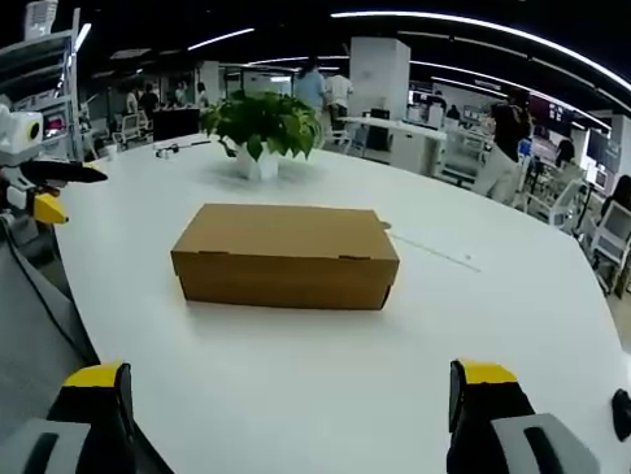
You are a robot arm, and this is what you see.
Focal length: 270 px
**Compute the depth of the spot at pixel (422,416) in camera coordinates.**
24 cm.

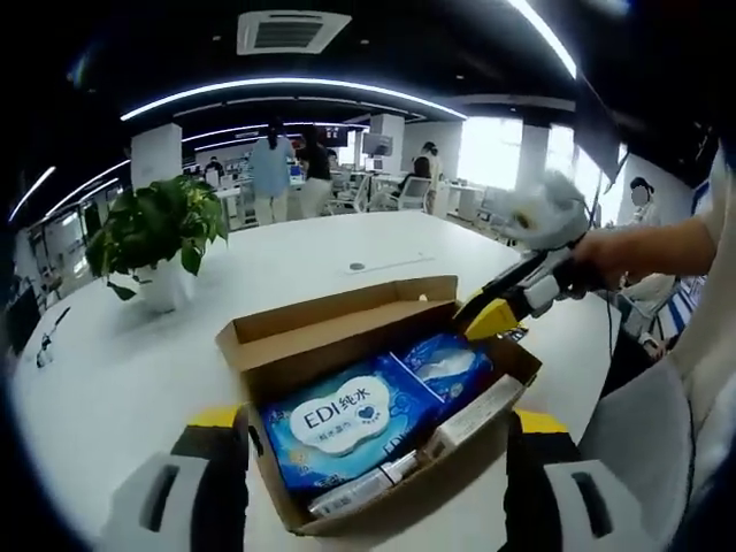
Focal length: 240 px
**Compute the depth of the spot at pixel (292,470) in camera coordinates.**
17 cm.

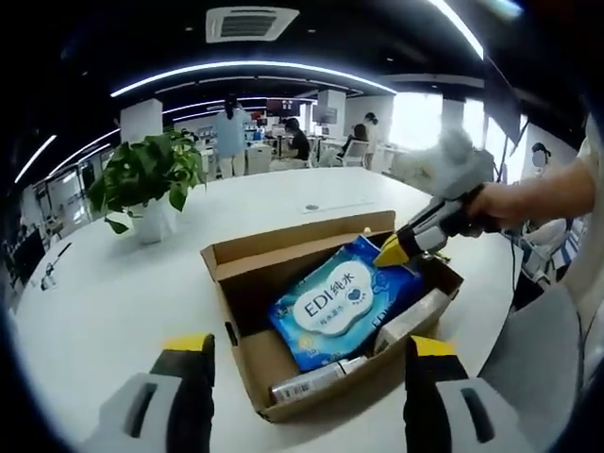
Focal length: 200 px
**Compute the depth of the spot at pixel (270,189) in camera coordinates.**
79 cm.

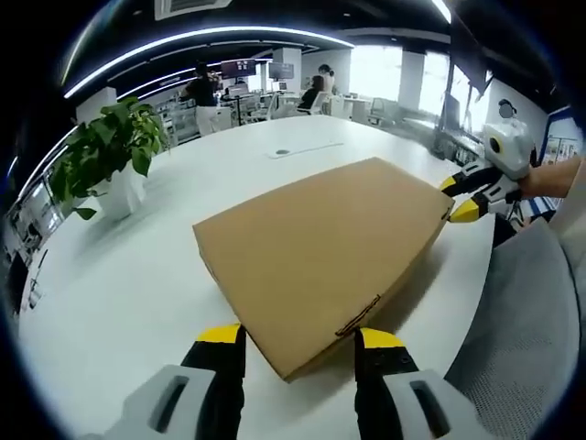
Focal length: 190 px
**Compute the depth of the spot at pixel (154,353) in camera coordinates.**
15 cm.

